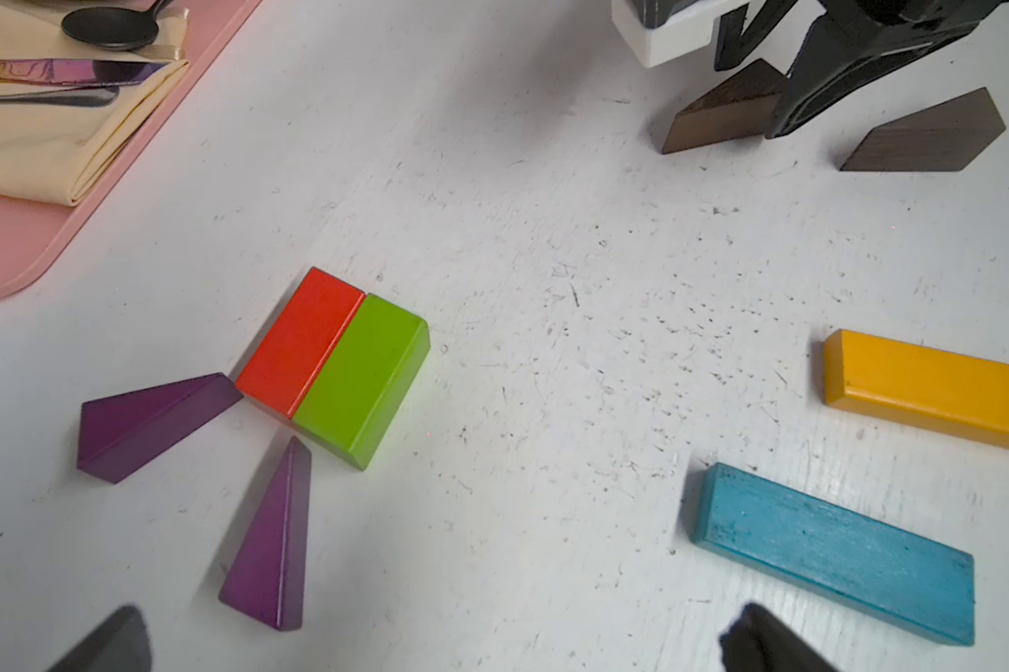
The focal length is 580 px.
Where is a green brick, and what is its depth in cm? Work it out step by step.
Pixel: (360, 386)
Opposite edges: (327, 445), (406, 311)
Apparent size = √((406 − 327)² + (445 − 311)²) = 156 px
Real size ≈ 6.0 cm
Distance = focal length × real size ÷ apparent size = 580 × 6.0 ÷ 156 = 22.3 cm
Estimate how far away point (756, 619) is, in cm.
8.8
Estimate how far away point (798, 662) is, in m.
0.078
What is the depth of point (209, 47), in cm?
35.7
